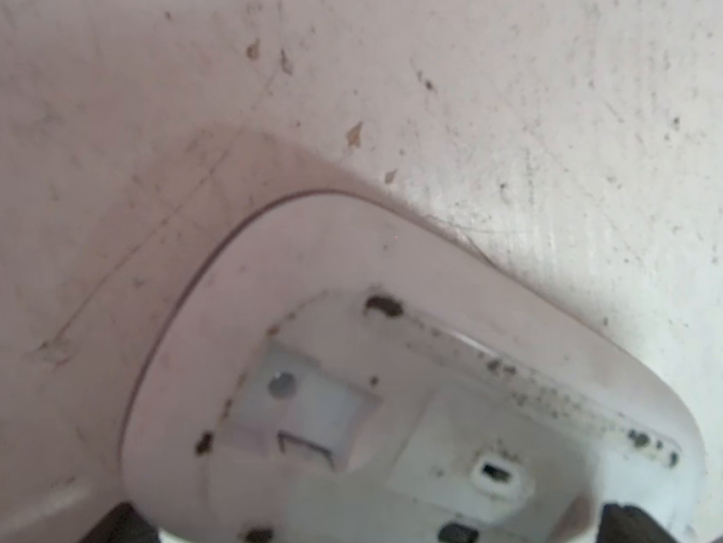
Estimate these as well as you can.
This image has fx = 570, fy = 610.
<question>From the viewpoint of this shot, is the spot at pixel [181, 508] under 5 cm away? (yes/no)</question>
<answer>no</answer>
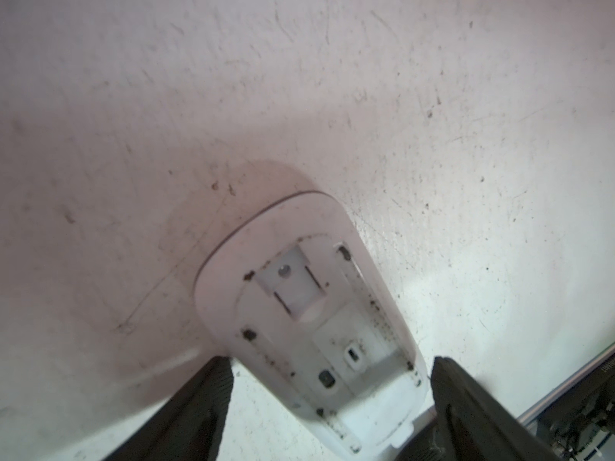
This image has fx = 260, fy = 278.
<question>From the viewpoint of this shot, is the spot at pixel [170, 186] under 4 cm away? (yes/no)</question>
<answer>no</answer>
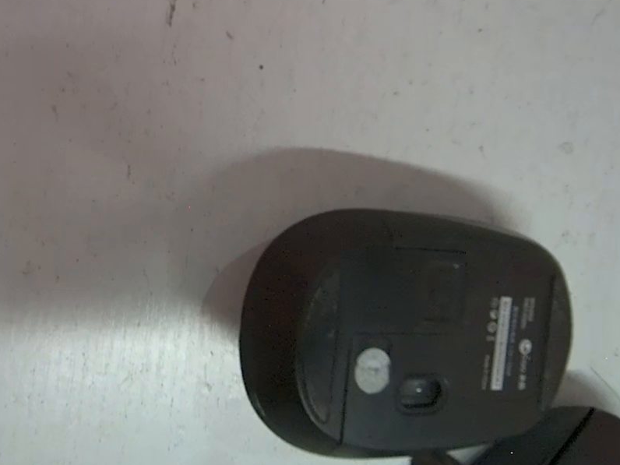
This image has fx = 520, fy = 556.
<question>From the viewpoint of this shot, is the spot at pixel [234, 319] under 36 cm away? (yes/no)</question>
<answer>yes</answer>
